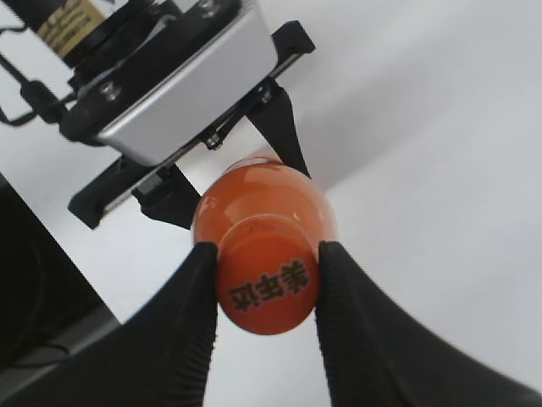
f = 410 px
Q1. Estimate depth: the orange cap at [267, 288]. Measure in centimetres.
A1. 11.2

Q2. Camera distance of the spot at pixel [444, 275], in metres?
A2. 0.356

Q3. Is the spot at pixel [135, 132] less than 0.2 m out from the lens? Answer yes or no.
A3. yes

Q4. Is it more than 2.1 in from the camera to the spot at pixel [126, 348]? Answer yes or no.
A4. yes

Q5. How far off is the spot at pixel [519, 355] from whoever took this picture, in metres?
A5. 0.363

